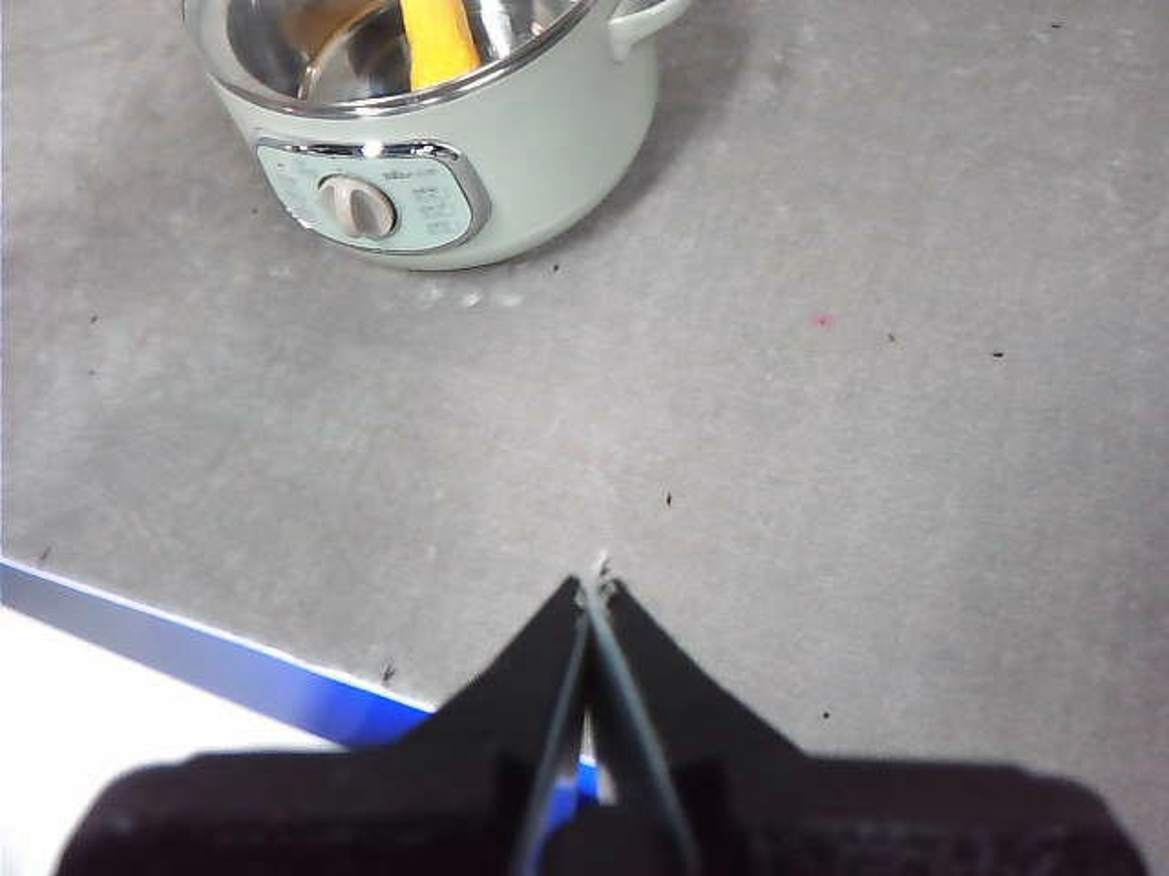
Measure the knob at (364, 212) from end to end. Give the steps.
Physical size ~ 4.0 cm
Edge pixels: (329, 177), (388, 236)
Size in the image = sqrt((388 - 329)**2 + (236 - 177)**2) = 83 px
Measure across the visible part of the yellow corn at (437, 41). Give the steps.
Physical size ~ 3.5 cm
Edge pixels: (410, 45), (472, 38)
Size in the image = sqrt((472 - 410)**2 + (45 - 38)**2) = 62 px
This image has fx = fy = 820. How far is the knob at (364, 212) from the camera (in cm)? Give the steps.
Distance = focal length * physical size / size in the image = 820 * 4.0 / 83 = 39.5 cm
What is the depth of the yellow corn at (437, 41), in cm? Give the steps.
Distance = focal length * physical size / size in the image = 820 * 3.5 / 62 = 46.3 cm
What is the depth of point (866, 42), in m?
0.526
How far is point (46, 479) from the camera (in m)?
0.475
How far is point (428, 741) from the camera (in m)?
0.080
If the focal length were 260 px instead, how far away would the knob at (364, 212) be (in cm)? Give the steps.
Distance = focal length * physical size / size in the image = 260 * 4.0 / 83 = 12.5 cm
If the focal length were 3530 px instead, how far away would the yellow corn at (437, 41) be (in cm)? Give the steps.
Distance = focal length * physical size / size in the image = 3530 * 3.5 / 62 = 199.3 cm
